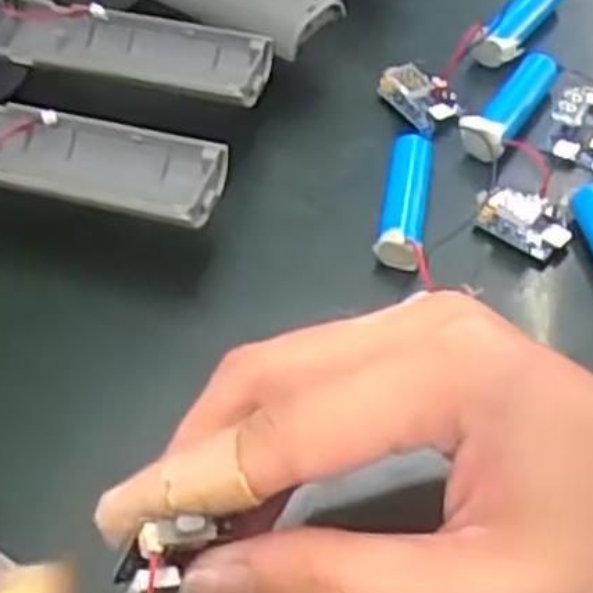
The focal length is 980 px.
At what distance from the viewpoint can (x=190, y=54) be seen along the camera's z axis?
36.1 centimetres

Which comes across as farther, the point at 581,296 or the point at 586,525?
the point at 581,296

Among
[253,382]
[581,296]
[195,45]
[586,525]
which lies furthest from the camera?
[195,45]

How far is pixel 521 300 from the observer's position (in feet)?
1.018

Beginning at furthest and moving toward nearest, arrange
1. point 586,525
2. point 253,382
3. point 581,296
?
point 581,296 > point 253,382 > point 586,525

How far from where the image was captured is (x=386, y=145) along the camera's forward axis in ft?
1.167

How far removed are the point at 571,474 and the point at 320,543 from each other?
53mm

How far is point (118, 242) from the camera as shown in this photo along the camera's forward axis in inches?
12.91

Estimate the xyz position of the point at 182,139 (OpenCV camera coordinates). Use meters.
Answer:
(-0.038, -0.052, 0.323)

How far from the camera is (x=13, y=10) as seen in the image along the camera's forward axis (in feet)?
1.215

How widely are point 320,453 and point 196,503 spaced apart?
2.8 centimetres

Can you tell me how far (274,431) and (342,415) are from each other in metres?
0.014

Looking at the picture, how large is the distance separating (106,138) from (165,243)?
42 mm

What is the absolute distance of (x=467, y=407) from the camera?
191mm

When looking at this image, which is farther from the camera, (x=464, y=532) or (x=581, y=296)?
(x=581, y=296)

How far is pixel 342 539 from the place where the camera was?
0.671 feet

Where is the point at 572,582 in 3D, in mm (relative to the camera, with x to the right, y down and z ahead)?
(54, 56, 194)

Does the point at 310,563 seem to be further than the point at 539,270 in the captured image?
No

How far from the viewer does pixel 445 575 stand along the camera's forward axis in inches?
7.71

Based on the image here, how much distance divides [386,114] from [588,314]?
114 millimetres

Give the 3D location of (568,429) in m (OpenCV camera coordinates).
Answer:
(0.055, 0.027, 0.198)

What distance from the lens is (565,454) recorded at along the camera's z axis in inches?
7.69

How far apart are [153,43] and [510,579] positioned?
0.811 feet
